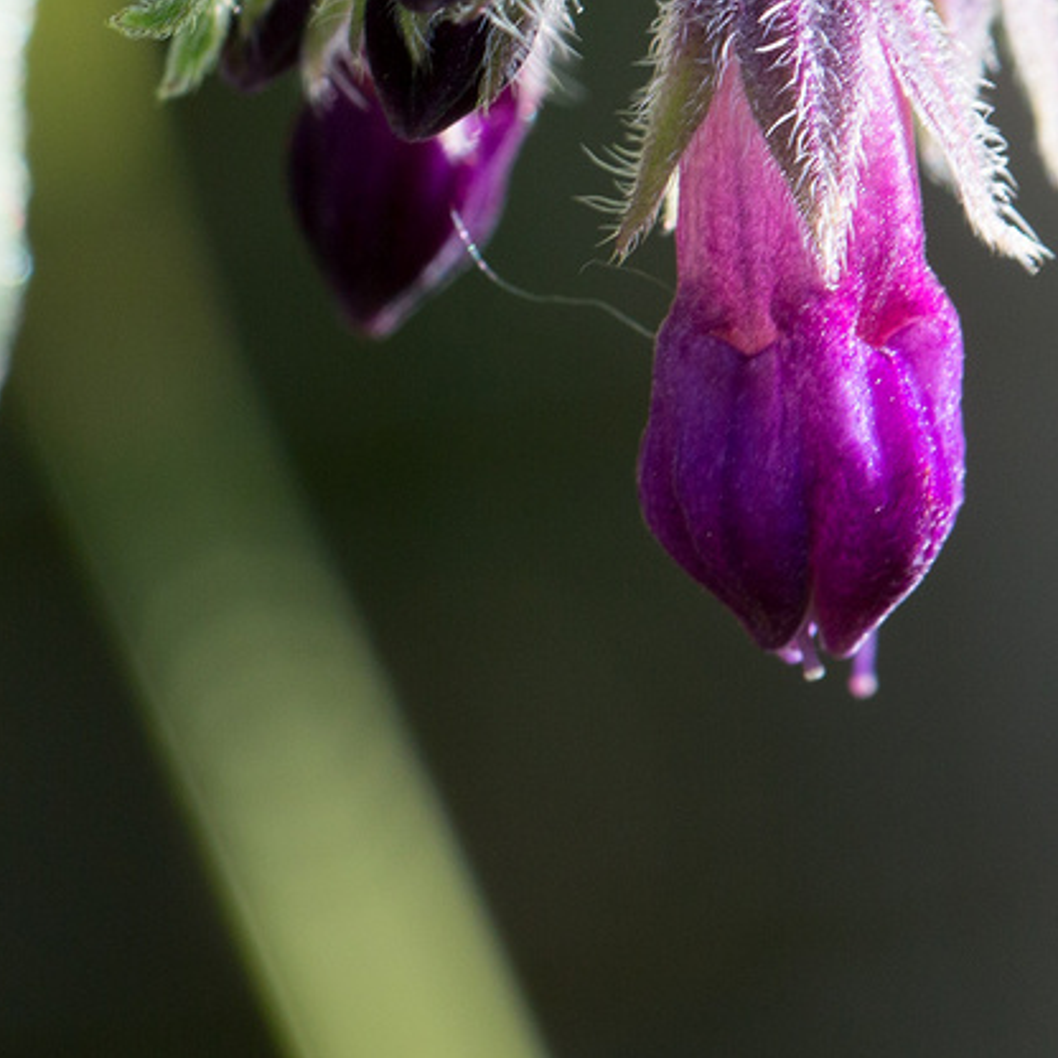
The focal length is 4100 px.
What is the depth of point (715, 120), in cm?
9.3
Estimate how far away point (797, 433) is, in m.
0.09
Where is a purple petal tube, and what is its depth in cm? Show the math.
Position in the image: (807, 395)
Endpoints: (728, 72), (817, 667)
Apparent size = √((817 - 728)² + (667 - 72)²) = 602 px
Real size ≈ 1.3 cm
Distance from the camera = focal length × real size / apparent size = 4100 × 1.3 / 602 = 8.9 cm
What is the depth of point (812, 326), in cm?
9.0
